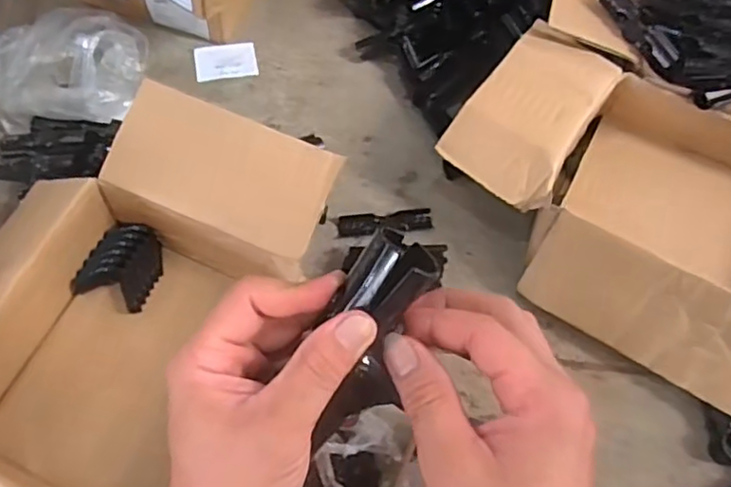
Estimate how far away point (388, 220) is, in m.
0.871
